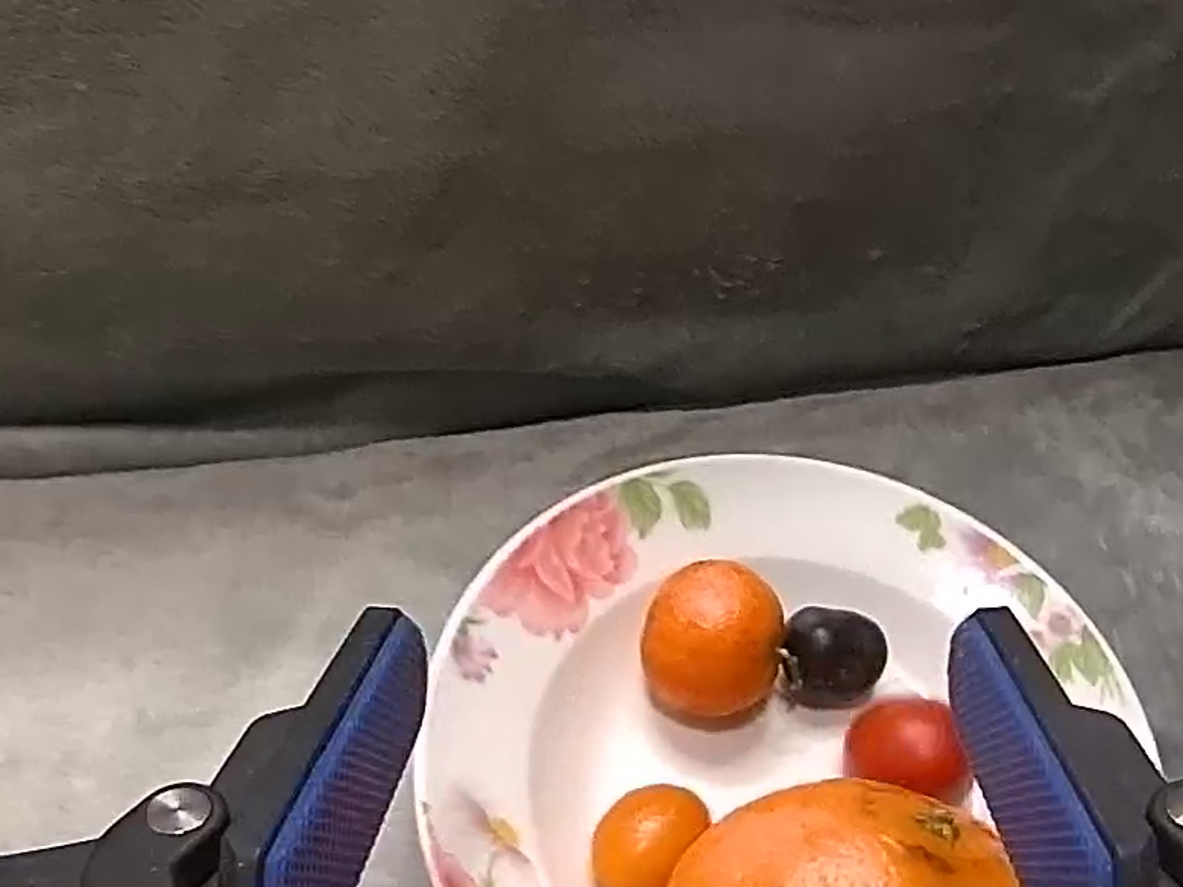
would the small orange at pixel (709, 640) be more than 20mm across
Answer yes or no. yes
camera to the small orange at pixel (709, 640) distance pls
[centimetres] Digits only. 20.6
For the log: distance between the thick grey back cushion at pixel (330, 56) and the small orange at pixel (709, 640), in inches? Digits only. 6.2
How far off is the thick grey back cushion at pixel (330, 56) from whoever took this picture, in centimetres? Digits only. 19.1
